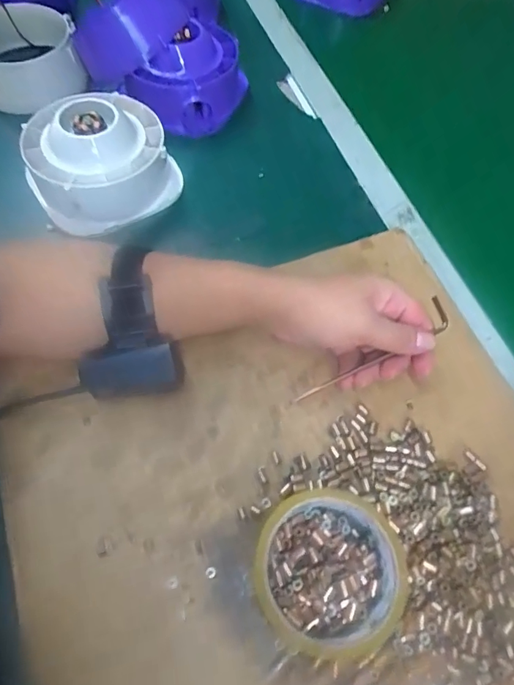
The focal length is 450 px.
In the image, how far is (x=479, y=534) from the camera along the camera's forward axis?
1.027ft

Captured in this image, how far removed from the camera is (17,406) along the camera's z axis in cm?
33.8

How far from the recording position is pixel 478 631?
0.29 meters

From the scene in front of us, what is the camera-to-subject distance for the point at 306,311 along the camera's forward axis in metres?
0.33

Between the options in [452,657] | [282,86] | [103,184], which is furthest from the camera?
[282,86]

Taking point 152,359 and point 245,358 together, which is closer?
point 152,359

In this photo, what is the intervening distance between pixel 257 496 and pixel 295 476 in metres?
0.03

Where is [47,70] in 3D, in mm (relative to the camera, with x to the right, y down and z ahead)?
(-236, -307, 506)

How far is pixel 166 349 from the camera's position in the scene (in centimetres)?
32.8

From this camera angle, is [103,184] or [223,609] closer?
[223,609]

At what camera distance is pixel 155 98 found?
468mm

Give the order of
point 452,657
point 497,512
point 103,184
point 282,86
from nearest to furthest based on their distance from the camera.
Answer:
point 452,657, point 497,512, point 103,184, point 282,86

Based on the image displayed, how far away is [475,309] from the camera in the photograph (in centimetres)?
41.8

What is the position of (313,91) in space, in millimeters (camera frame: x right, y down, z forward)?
(89, -395, 706)

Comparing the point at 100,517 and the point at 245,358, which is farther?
the point at 245,358

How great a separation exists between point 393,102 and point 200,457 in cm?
84.4

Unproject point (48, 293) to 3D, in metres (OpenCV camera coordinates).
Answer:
(-0.153, -0.036, 0.329)

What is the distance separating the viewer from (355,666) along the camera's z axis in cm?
28.4

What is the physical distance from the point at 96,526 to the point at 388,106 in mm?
921

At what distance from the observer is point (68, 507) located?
1.026 feet

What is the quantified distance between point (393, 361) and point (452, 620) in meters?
0.17

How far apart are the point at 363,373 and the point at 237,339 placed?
108 millimetres

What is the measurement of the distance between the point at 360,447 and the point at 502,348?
0.17 m
